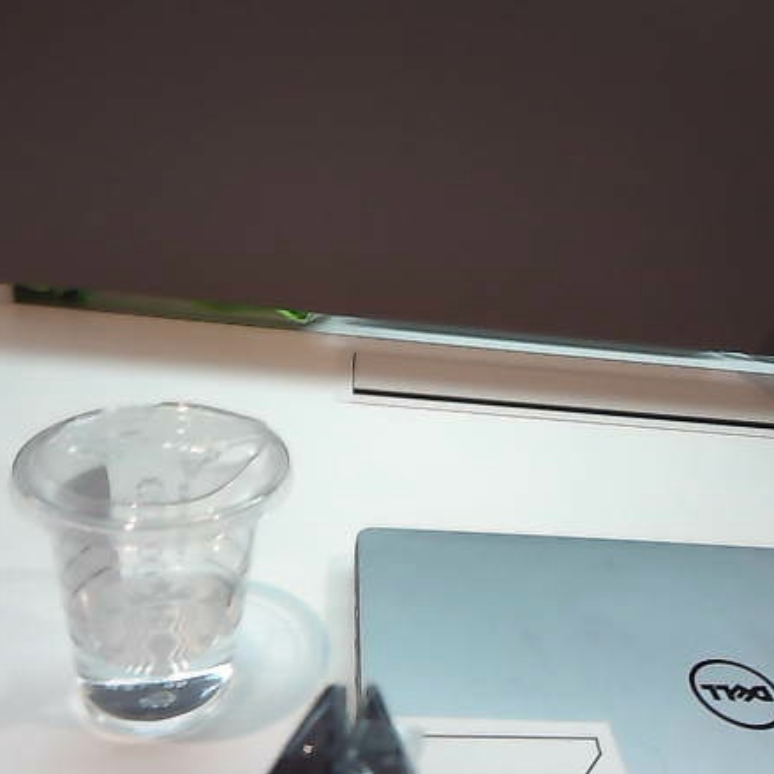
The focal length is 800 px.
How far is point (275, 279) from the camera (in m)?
0.72
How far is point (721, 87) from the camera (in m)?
0.67
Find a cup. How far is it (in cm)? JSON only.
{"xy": [152, 492], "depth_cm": 28.9}
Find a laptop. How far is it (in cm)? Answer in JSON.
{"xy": [766, 681], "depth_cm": 35.1}
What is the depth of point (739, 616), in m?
0.39
